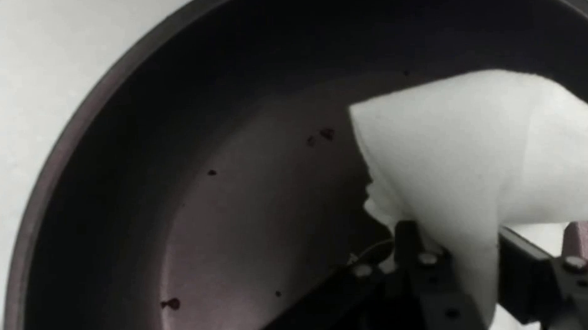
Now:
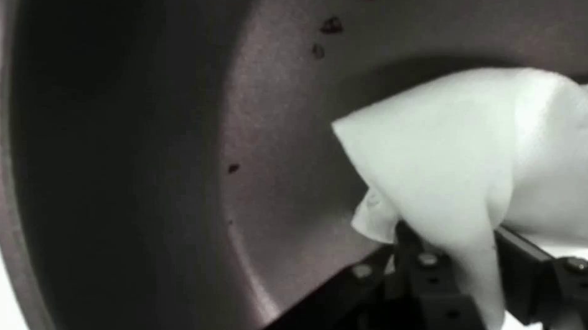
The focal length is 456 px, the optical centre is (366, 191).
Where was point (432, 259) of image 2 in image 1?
on the gripper
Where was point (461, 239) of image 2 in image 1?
moved
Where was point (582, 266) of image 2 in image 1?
on the gripper
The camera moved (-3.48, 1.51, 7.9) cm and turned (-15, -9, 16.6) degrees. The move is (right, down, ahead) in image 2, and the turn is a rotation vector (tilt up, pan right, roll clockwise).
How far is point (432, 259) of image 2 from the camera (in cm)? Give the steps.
In image 1: it moves with the camera, so can't triangulate
Estimated depth ≈ 12.9 cm
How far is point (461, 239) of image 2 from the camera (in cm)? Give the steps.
In image 1: it moved, so can't triangulate
Estimated depth ≈ 14.1 cm
